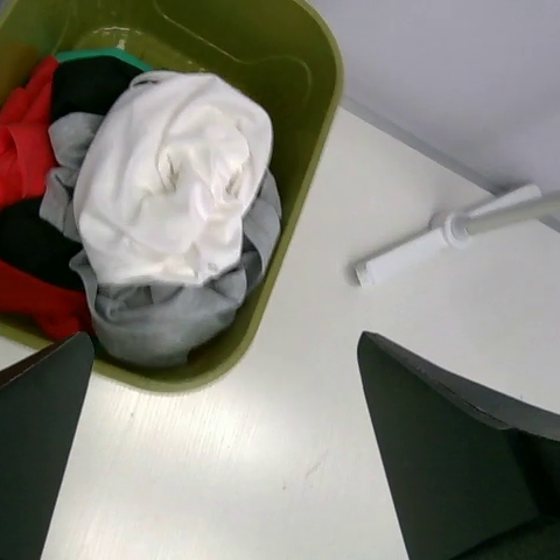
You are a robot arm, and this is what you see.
**Which way along the image's horizontal axis does the bin at (271,47) need to go to meet the black cloth at (88,84)? Select left or right.
A. left B. right**
A.

**Against the grey garment at (147,326), is the bin at (271,47) positioned right or left in this shot?
A. left B. right**
B.

**In this gripper camera view, is the black cloth at (88,84) too wide to fit between fingers that open to 1 inch?
A. No B. Yes**
B.

**Measured from the grey garment at (147,326), is the black cloth at (88,84) up or down in the camera frame?
A. up B. down**
A.

**In the image, to move the bin at (271,47) to the grey garment at (147,326), is the direction down or up?
A. down B. up**
A.

